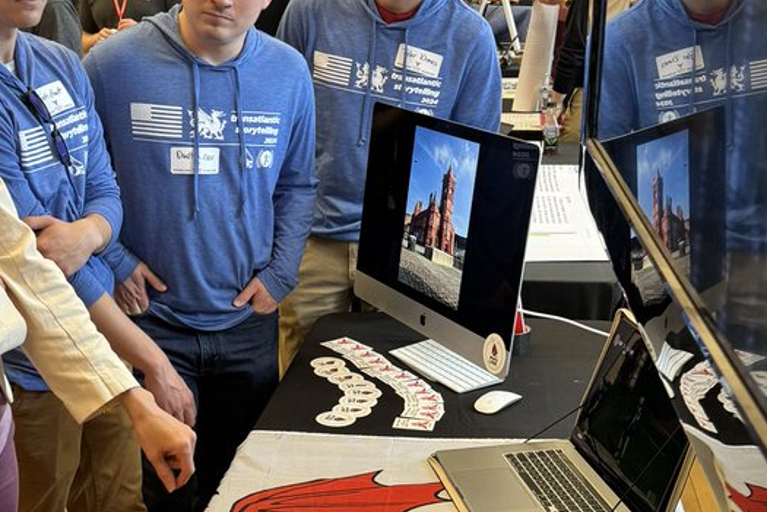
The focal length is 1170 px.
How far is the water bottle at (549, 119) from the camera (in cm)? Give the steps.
Edge pixels: (550, 88), (550, 150)
Physical span: about 22.2 cm
Span in pixels = 150 - 88 = 62 px
Distance from the camera = focal length * physical span / span in pixels = 1170 * 22.2 / 62 = 418.9 cm
